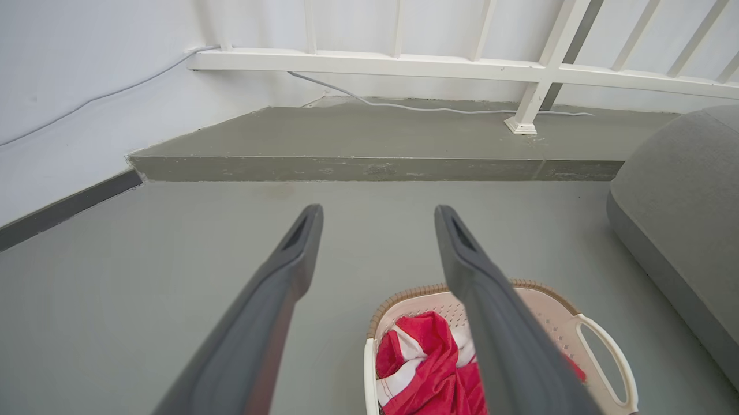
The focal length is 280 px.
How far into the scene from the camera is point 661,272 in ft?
1.594

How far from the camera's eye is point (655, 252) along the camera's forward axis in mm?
488

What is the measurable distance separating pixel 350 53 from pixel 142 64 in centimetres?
43.0

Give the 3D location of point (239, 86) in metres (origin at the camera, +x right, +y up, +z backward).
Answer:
(-0.335, 0.292, -0.729)

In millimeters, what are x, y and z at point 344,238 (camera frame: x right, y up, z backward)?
(-50, -84, -586)

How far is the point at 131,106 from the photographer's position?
0.571 m

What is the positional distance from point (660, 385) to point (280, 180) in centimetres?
81.2

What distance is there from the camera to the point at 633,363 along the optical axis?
43.4cm

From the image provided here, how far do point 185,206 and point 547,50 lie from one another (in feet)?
3.039

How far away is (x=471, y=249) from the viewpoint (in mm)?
85

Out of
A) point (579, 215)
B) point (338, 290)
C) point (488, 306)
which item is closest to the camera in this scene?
point (488, 306)

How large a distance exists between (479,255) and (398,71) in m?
0.655

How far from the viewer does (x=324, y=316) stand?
0.469m

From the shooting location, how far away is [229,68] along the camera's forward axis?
625 mm

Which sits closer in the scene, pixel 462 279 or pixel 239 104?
pixel 462 279

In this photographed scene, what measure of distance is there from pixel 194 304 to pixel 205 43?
0.547 meters

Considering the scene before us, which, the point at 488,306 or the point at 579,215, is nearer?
the point at 488,306

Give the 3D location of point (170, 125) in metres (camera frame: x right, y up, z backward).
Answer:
(-0.466, 0.170, -0.653)

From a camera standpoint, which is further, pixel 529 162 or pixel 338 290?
pixel 529 162

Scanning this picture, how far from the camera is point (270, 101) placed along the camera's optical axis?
32.46 inches

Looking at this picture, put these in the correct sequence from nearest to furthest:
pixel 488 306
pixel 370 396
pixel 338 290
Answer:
pixel 488 306, pixel 370 396, pixel 338 290

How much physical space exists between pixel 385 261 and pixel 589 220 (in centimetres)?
51.2

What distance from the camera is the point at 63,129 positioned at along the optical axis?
503mm
